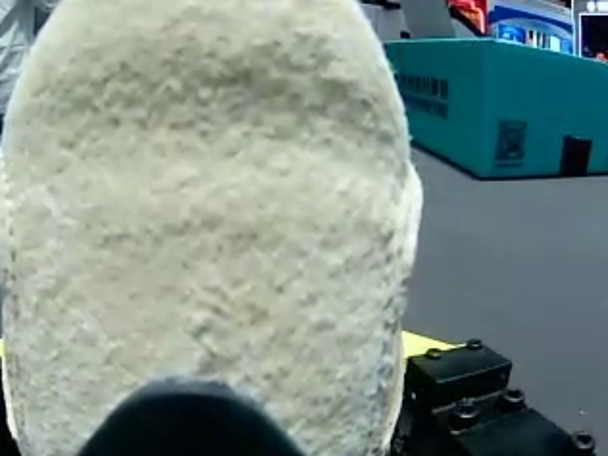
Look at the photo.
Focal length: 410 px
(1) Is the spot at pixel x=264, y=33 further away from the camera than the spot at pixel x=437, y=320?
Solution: no
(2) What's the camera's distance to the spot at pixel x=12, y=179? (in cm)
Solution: approximately 4.7 cm
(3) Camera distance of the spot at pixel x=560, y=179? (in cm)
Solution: approximately 40.4 cm
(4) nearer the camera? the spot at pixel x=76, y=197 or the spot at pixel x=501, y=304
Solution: the spot at pixel x=76, y=197
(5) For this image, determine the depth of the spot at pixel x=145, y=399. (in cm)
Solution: approximately 4.8 cm
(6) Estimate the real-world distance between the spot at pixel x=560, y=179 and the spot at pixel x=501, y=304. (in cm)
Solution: approximately 30.3 cm
